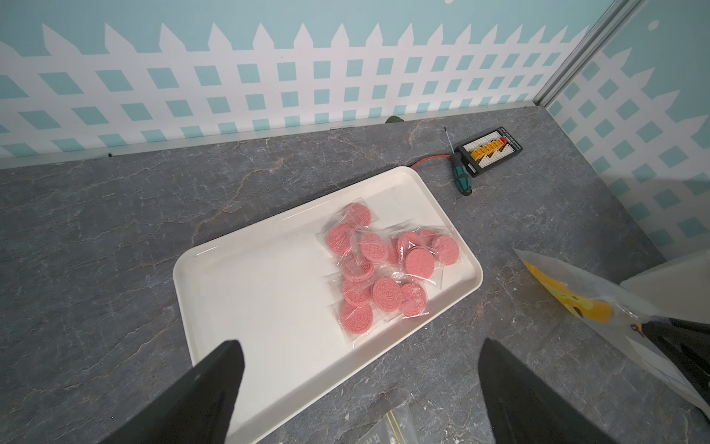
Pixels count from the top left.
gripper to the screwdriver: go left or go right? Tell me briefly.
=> Right, that's it.
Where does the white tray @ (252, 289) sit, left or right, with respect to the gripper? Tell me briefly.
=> Going by the photo, left.
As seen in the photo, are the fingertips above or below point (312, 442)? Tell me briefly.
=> In the photo, the fingertips are above point (312, 442).
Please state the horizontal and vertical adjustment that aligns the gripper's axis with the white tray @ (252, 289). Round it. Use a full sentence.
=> It's 6 in to the left and 6 in down in the gripper's frame.
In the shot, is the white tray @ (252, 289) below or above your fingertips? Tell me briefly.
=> In the shot, the white tray @ (252, 289) is above the fingertips.
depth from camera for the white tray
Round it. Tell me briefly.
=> 13 in, roughly.
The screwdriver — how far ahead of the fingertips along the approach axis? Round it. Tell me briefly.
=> Looks like 15 in.
